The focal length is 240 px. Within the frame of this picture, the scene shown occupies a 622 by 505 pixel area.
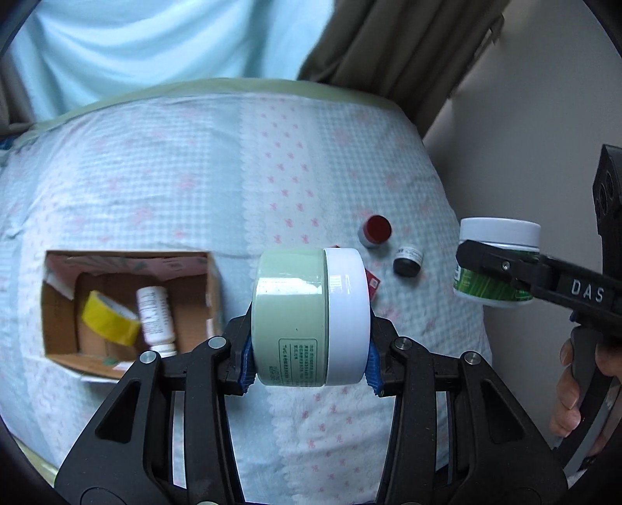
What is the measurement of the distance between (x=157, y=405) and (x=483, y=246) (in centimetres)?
17.9

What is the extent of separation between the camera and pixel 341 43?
496 mm

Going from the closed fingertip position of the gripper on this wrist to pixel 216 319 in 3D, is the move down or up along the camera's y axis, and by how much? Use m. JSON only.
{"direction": "down", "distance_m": 0.068}

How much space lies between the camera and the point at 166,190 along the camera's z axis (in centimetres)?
38.6

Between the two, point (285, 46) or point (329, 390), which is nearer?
point (329, 390)

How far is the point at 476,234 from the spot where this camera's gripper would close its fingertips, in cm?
12.3

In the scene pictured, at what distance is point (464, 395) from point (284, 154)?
49.1 centimetres

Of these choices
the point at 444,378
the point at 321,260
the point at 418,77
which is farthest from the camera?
the point at 418,77

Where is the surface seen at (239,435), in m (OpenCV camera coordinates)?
(-0.114, 0.315, 0.268)

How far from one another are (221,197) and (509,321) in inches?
31.68

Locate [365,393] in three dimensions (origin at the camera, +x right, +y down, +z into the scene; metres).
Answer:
(0.093, 0.268, 0.338)

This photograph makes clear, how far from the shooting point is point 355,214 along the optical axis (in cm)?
46.5

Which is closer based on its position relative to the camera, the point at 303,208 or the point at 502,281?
the point at 502,281

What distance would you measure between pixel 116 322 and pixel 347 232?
0.41m

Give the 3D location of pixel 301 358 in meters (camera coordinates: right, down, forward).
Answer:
(-0.003, 0.041, 0.073)

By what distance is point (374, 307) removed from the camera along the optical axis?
404 mm

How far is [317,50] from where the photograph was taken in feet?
1.78

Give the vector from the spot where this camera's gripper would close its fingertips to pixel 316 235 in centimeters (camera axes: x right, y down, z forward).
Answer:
(0.9, -3.8, 29.8)

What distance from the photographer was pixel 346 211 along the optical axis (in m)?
0.46

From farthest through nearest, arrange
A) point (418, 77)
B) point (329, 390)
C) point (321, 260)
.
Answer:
point (418, 77) → point (329, 390) → point (321, 260)

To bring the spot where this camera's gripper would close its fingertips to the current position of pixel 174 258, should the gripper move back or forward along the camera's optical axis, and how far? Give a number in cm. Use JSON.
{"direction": "forward", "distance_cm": 14.3}

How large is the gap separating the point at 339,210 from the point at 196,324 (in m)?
0.33

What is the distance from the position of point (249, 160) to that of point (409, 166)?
39.1cm

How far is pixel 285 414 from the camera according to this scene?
11.85 inches

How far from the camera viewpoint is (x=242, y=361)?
0.221 feet

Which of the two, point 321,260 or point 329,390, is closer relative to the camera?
point 321,260

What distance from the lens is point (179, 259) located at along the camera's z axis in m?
0.28
